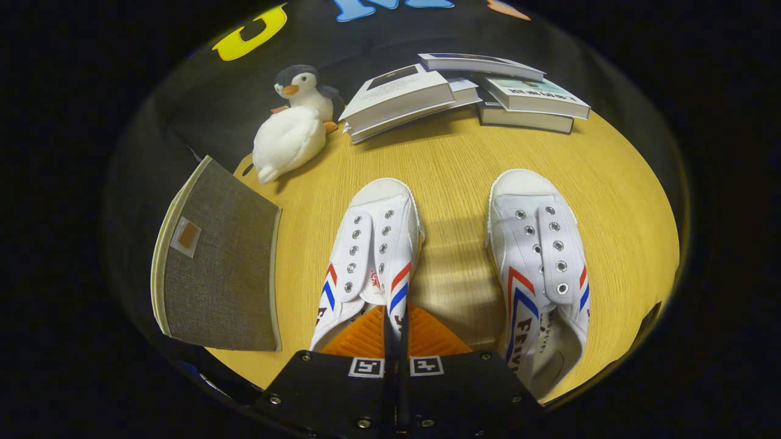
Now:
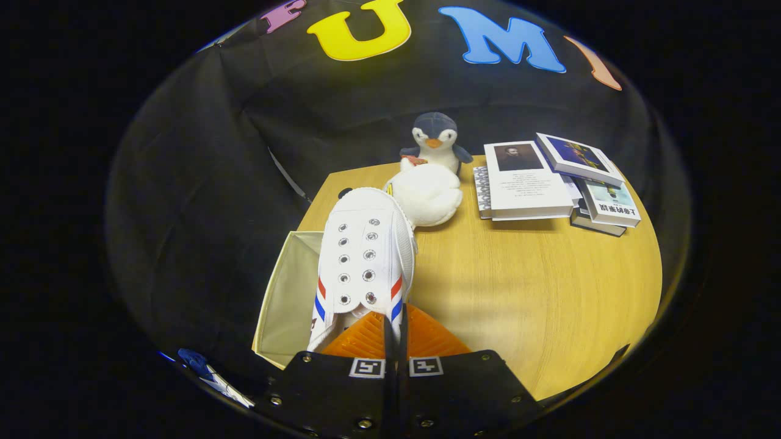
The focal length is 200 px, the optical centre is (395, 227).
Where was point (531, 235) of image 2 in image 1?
[417, 145]
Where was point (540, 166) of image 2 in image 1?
[415, 72]
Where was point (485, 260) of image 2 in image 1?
[352, 186]
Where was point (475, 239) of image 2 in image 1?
[344, 166]
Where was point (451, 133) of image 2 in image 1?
[306, 75]
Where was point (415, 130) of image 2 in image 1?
[275, 86]
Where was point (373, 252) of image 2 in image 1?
moved
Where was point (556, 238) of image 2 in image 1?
[457, 140]
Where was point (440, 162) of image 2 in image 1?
[304, 104]
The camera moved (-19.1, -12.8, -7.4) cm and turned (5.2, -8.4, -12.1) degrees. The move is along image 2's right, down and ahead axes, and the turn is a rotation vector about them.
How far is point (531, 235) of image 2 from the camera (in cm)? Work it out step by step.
In image 1: (417, 145)
Lens distortion: too large to triangulate
Depth: about 36.6 cm
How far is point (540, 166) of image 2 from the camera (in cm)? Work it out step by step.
In image 1: (415, 72)
Lens distortion: too large to triangulate
Depth: about 35.3 cm
